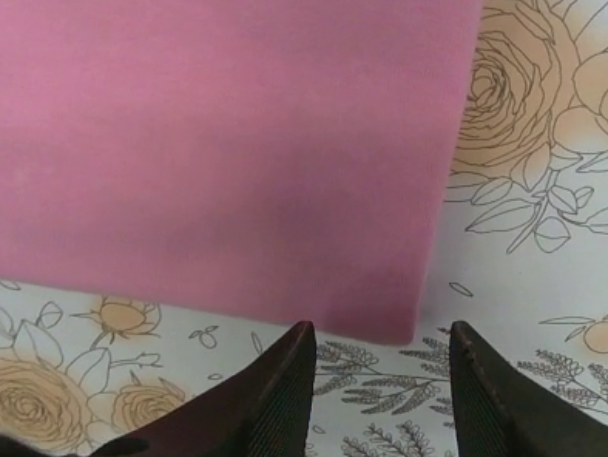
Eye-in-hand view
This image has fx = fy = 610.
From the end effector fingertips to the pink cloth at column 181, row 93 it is 7 centimetres.
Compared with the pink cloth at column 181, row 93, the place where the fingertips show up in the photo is lower.
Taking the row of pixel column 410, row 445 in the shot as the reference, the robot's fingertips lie above it.
